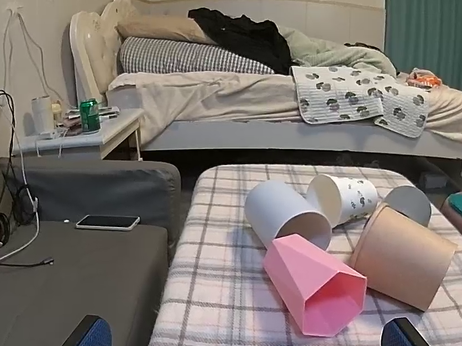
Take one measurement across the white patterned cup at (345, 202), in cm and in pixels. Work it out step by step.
True size ≈ 6.1 cm
Edge pixels: (336, 176), (351, 220)
Size in the image = √((351 - 336)² + (220 - 176)²) = 46 px
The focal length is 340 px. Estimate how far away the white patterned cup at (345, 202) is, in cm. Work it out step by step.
Depth = focal length · true size / size in the image = 340 · 6.1 / 46 = 45.1 cm
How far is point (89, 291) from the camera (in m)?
0.625
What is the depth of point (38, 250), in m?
0.729
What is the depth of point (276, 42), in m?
1.638
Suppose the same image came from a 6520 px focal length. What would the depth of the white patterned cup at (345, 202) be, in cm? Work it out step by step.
Depth = focal length · true size / size in the image = 6520 · 6.1 / 46 = 864.6 cm
